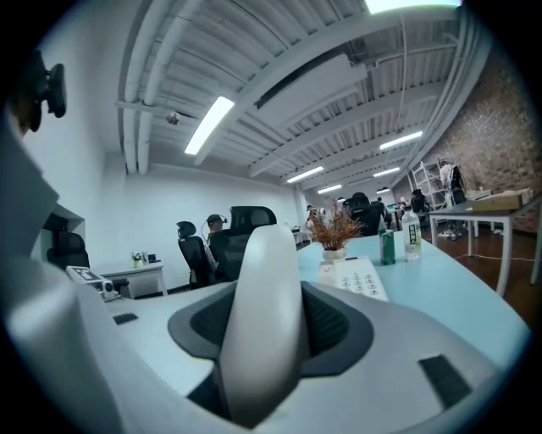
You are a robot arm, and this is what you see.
Input: Check: the handset at (263, 279) nearer than 0.5 feet to camera? Return a boolean.
Output: true
Input: What depth would a depth sensor at the camera report for the surface at (338, 149)? Roughly is fine.
Output: 10 feet
Input: Tell me how far into the scene the surface at (211, 128) sits, measured from the camera. Roughly is fine.
Output: 5 feet
Input: Not the pixel distance, the real one: how far is the handset at (263, 279) from the surface at (247, 185)? Roughly is fine.
Output: 12 feet
Input: what is distance of the surface at (324, 141) to the camera
Roughly is fine.
Output: 9 feet
